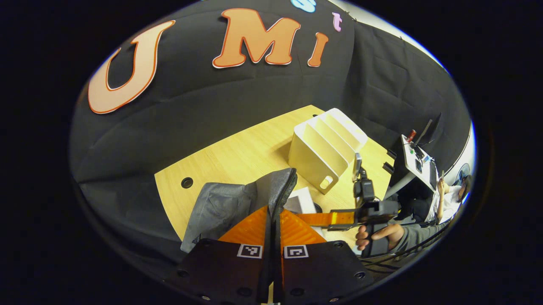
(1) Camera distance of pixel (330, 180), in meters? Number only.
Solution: 0.485
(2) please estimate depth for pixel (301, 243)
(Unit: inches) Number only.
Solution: 2.9
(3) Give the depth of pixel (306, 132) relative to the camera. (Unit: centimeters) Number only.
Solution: 51.0
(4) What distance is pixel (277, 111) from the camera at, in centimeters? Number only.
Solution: 79.4
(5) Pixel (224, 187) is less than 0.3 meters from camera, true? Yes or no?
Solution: no
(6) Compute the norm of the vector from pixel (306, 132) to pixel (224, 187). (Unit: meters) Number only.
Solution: 0.384
